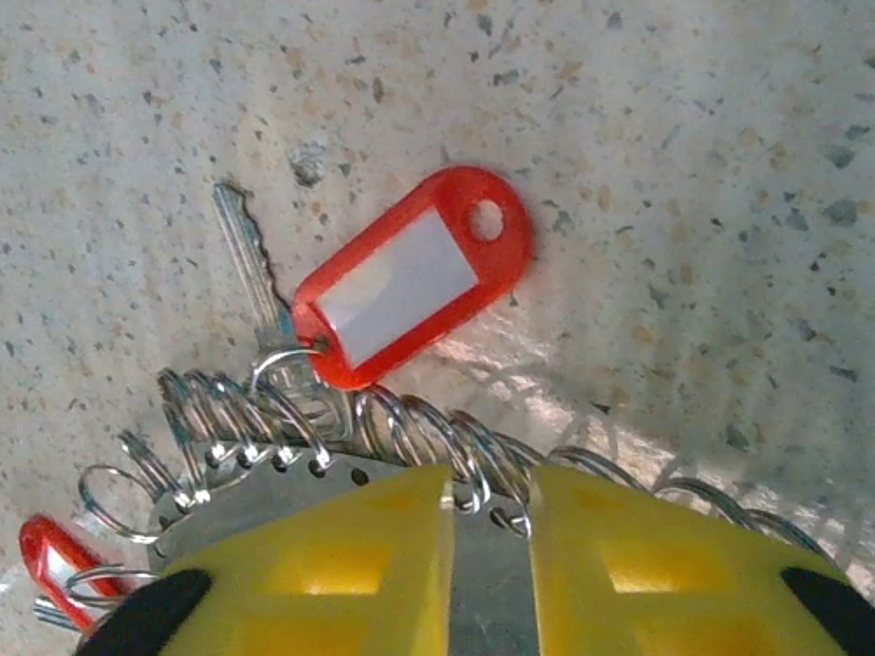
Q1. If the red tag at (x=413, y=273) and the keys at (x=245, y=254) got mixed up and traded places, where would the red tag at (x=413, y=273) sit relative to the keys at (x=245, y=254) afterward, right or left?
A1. left

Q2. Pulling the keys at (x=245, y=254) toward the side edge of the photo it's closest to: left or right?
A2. left

